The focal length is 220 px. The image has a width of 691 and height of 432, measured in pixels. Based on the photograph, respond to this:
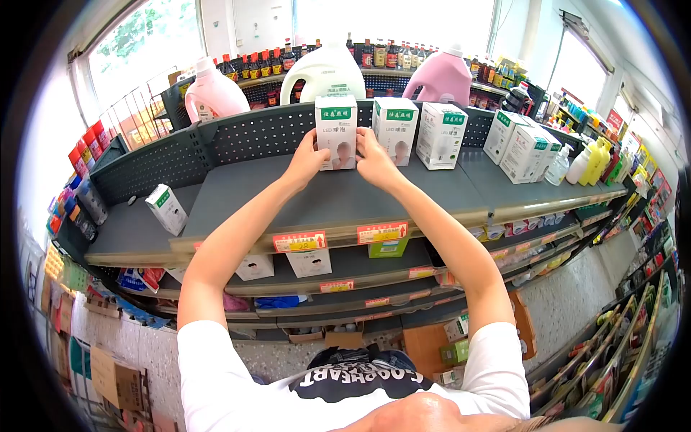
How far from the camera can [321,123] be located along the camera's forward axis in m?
0.398

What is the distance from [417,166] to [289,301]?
2.112 ft

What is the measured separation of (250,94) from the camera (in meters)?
1.489

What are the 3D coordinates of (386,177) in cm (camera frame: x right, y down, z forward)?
(5.0, -6.9, 35.8)

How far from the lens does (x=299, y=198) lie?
47.2 cm

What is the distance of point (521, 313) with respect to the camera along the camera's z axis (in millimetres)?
649

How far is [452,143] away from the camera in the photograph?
1.531ft

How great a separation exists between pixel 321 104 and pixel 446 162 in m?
0.327

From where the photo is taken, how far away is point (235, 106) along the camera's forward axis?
1.628 ft

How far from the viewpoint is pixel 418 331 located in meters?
1.004

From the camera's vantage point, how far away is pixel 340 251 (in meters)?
0.618

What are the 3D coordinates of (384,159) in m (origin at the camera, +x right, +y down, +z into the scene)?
(0.049, -0.101, 0.367)

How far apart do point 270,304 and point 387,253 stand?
49.8 centimetres

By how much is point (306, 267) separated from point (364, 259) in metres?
0.179

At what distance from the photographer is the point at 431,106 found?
434 millimetres

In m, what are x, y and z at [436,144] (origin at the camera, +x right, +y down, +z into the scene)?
(0.185, -0.172, 0.465)

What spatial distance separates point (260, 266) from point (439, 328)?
995 mm
